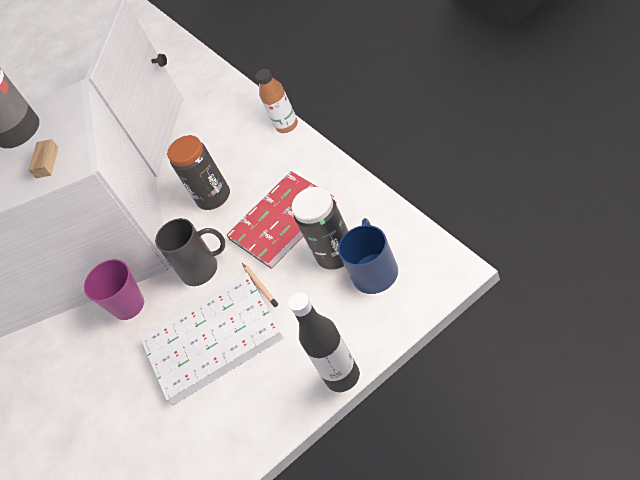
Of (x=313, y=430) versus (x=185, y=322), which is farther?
(x=185, y=322)

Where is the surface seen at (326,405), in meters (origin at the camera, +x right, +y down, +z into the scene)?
(0.010, 0.266, 1.473)

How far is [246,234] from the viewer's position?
67.50 inches

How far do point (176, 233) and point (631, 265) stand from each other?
141.0 centimetres

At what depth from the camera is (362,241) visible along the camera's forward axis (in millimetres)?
1586

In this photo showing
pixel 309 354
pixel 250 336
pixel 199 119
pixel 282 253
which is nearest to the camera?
pixel 309 354

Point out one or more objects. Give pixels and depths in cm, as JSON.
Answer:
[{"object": "mug", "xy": [191, 256], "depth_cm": 164.0}, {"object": "book", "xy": [271, 223], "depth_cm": 171.2}]

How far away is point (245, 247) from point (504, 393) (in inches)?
40.74

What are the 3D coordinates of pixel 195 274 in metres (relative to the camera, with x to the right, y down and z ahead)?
(-0.228, 0.063, 1.674)

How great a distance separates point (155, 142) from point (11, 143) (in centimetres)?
34.8

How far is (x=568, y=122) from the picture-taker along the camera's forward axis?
114.03 inches

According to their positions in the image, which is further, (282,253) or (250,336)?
(282,253)

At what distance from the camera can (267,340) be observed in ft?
5.116

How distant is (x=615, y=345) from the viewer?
2.407m

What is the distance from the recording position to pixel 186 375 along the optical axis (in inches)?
61.42

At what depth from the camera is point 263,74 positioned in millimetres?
1775

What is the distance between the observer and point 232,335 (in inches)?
62.23

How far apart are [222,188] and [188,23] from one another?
2.211 meters
